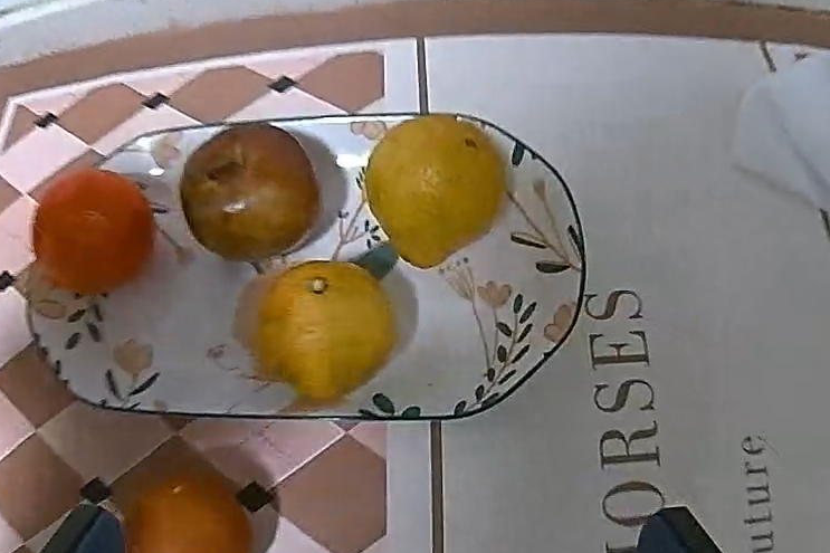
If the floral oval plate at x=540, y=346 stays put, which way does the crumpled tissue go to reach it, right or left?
Left
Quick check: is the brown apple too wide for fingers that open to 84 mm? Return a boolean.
False
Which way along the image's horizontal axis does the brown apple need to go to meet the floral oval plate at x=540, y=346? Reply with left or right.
Right
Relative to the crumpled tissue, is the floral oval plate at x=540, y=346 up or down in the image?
Down
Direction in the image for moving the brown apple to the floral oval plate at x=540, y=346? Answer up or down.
Down
